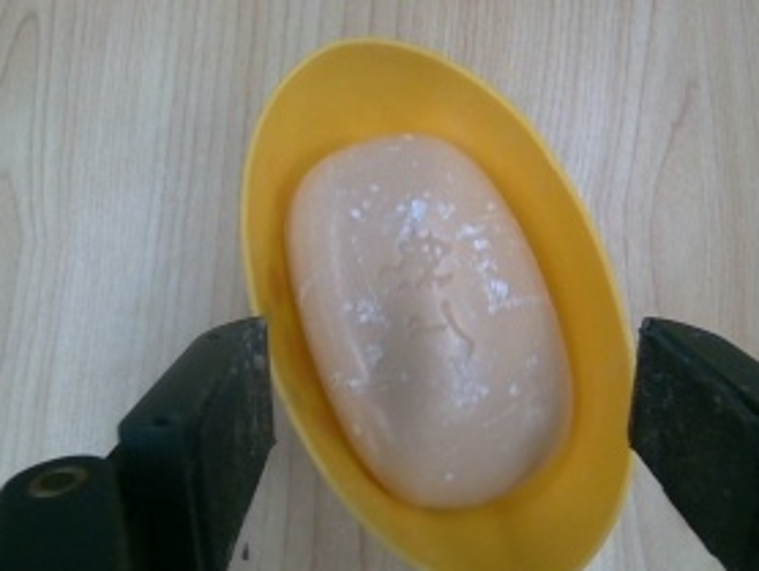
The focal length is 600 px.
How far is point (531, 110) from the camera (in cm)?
19.6
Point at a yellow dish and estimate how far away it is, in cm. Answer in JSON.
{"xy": [509, 547], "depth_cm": 12.8}
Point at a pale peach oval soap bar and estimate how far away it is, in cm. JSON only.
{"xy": [424, 301], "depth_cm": 13.1}
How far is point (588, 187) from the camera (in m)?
0.190
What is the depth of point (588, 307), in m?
0.140
